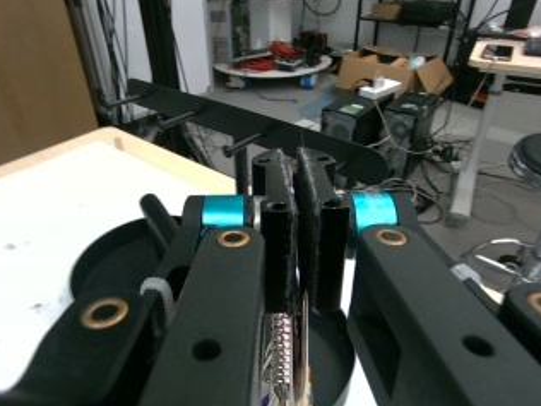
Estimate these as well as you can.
* **distance from camera to the point at [365, 86]:** 1.74 m.
* **the point at [281, 21] range from camera:** 3.00 m.
* **the point at [427, 125] depth estimate:** 1.72 m.
